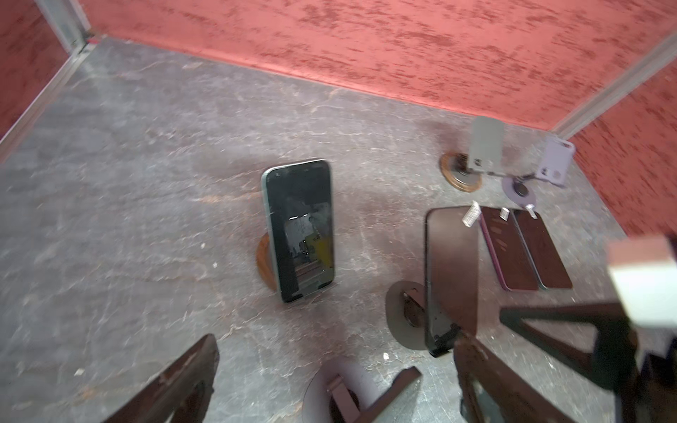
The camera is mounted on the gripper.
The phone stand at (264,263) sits 30 centimeters from the camera.
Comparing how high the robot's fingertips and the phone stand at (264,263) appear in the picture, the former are lower.
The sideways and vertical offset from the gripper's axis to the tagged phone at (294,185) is 4 centimeters left and 0 centimeters up.
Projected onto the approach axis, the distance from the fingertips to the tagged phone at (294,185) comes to 15 centimeters.
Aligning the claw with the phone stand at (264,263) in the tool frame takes 9 centimeters left and 10 centimeters down.
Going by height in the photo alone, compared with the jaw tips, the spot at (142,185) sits higher.
